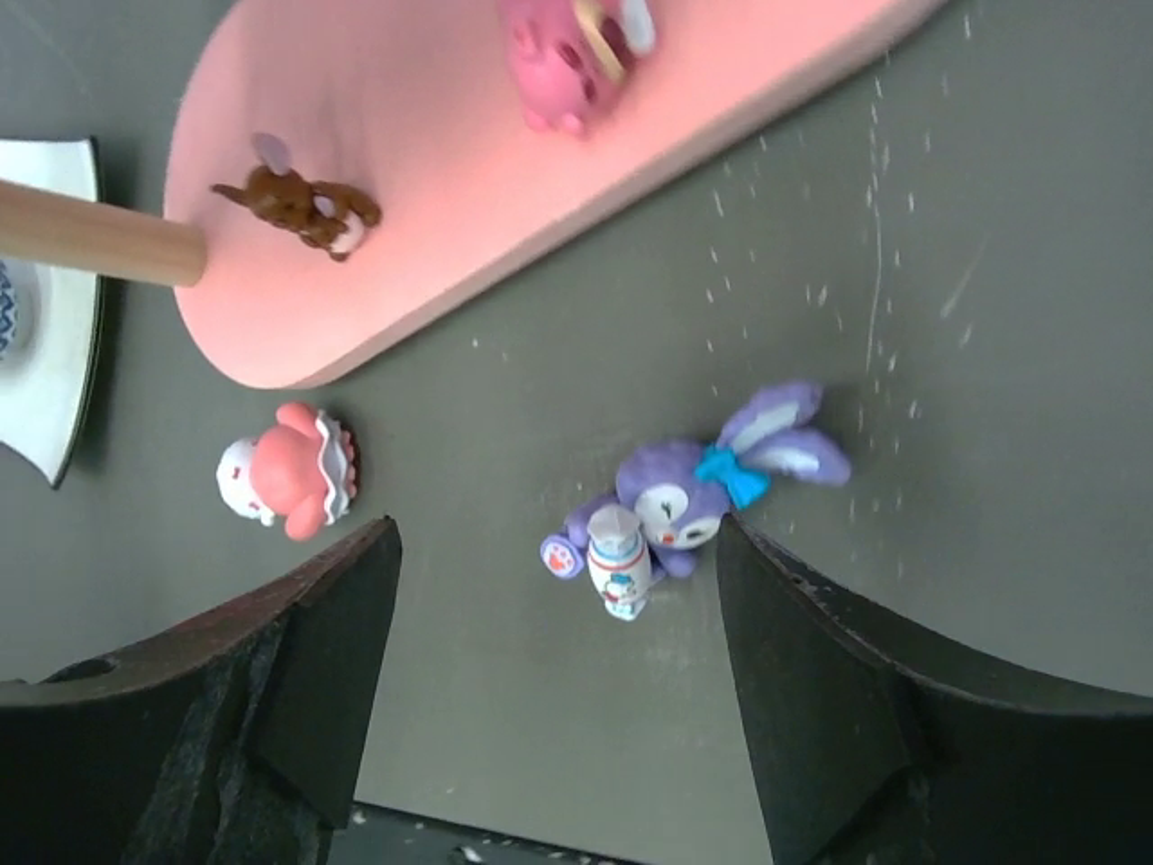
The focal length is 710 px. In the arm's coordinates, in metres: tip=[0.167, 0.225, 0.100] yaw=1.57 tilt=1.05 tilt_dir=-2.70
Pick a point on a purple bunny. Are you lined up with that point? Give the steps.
Purple bunny: pixel (678, 485)
Spot straight below the gripper: (688, 516)
Error right in the picture ≈ -0.002 m
Error up in the picture ≈ 0.008 m
Picture right, in the arm's axes = (cos(yaw), sin(yaw)) = (cos(1.57), sin(1.57)) = (0.001, 1.000)
Picture up, in the arm's axes = (-sin(yaw), cos(yaw)) = (-1.000, 0.001)
Move = error right * picture right + error up * picture up = -0.002 * (0.001, 1.000) + 0.008 * (-1.000, 0.001) = (-0.008, -0.002) m
New position = tip + move = (0.167, 0.225) + (-0.008, -0.002) = (0.159, 0.223) m
Length of the move = sqrt((-0.008)^2 + (-0.002)^2) = 0.008 m
Lined up (within 0.02 m)? 0.008 < 0.02, so yes
